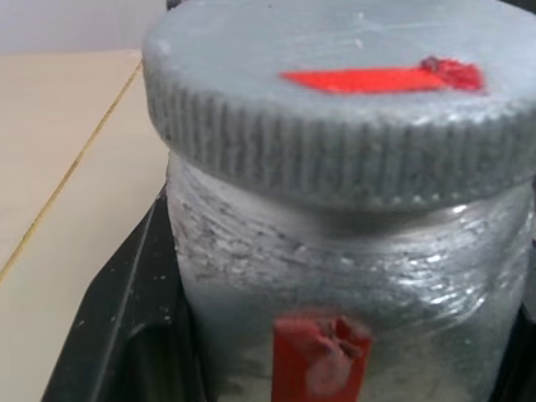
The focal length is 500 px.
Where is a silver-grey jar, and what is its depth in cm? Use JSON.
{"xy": [418, 252], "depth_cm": 5.2}
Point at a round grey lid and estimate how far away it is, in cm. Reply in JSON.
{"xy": [269, 134], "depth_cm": 5.0}
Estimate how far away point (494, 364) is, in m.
0.061
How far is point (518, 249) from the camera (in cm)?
5.7
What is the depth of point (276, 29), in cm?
6.1
